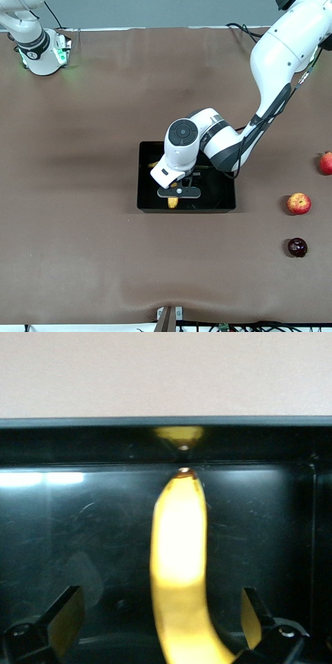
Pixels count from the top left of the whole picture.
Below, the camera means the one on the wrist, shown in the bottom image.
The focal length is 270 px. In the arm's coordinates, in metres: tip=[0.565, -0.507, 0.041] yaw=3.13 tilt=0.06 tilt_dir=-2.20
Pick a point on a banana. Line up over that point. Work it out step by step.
Banana: at (178, 553)
Spot straight below the gripper: (162, 598)
Offset right in the picture ≈ 0.011 m
Offset up in the picture ≈ 0.029 m
Picture right, in the arm's axes = (cos(yaw), sin(yaw)) = (cos(3.13), sin(3.13)) = (-1.000, 0.012)
Picture up, in the arm's axes = (-sin(yaw), cos(yaw)) = (-0.012, -1.000)
Move = offset right · picture right + offset up · picture up = 0.011 · (-1.000, 0.012) + 0.029 · (-0.012, -1.000) = (-0.011, -0.029) m
New position = tip + move = (0.565, -0.507) + (-0.011, -0.029) = (0.554, -0.536) m
Length of the move = √((-0.011)² + (-0.029)²) = 0.031 m
Already lined up (within 0.02 m)? 0.031 ≥ 0.02, so no
